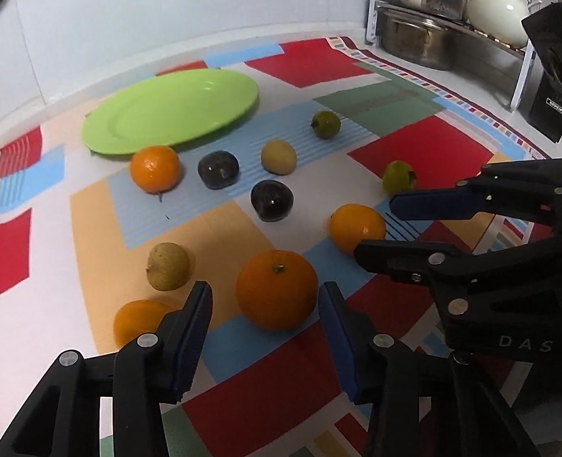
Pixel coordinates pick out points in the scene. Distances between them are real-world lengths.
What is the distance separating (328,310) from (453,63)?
70.1 centimetres

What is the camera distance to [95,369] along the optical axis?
2.40 inches

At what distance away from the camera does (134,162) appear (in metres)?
0.182

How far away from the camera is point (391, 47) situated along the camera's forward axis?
0.513 metres

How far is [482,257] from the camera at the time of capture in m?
0.081

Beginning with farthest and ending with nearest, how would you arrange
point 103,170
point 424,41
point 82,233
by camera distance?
point 424,41 → point 103,170 → point 82,233

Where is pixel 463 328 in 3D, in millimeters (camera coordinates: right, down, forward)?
(55, 30, 67)

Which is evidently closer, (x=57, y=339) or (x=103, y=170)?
(x=57, y=339)

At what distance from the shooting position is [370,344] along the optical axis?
7.6 cm

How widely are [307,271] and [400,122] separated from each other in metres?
0.252

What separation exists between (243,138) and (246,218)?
10.5 centimetres

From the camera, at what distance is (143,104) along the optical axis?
1.012 feet

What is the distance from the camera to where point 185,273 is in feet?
0.490

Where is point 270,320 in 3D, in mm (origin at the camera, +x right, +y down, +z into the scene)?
(-5, 42, 123)

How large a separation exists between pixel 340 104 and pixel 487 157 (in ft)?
0.642

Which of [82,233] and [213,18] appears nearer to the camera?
[82,233]

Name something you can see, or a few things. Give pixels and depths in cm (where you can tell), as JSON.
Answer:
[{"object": "smaller orange", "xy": [357, 226], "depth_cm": 15.3}, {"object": "green plate", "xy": [171, 108], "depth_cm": 29.7}, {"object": "black box", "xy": [551, 113]}, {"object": "white kettle", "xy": [497, 12]}, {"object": "large orange", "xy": [276, 290], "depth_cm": 12.2}]

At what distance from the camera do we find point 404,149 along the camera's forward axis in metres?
0.251
